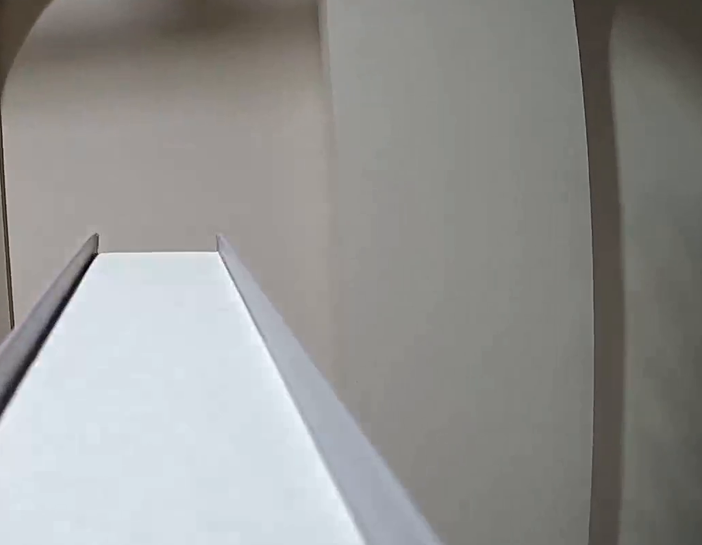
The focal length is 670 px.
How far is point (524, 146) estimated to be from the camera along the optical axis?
142.1cm

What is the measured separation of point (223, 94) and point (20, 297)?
2.292ft

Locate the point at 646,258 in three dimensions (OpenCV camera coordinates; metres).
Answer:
(0.675, -0.035, 1.645)

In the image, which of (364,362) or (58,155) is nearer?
(364,362)

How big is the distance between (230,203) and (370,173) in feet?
1.139

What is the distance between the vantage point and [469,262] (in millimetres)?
1415

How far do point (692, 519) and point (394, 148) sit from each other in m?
1.149

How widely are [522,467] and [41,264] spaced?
1.176m

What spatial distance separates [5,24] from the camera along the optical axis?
1.491m

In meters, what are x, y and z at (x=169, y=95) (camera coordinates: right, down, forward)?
(-0.406, -0.423, 1.532)

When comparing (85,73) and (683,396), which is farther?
(683,396)

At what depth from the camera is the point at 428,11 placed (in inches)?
55.18

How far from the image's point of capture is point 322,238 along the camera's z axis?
156.4 centimetres

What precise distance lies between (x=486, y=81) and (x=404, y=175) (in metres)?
0.245

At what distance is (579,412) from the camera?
1439 millimetres

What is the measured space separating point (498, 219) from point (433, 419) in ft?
1.383

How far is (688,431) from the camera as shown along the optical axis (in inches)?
65.40

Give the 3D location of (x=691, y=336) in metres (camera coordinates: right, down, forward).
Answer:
(0.793, 0.144, 1.658)

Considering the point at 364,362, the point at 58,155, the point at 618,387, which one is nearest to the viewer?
the point at 364,362

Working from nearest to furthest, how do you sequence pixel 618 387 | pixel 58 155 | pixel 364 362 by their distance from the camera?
pixel 364 362, pixel 58 155, pixel 618 387

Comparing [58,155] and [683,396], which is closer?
[58,155]

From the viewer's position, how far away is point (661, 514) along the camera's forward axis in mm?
1659

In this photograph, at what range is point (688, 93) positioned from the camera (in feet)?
5.422
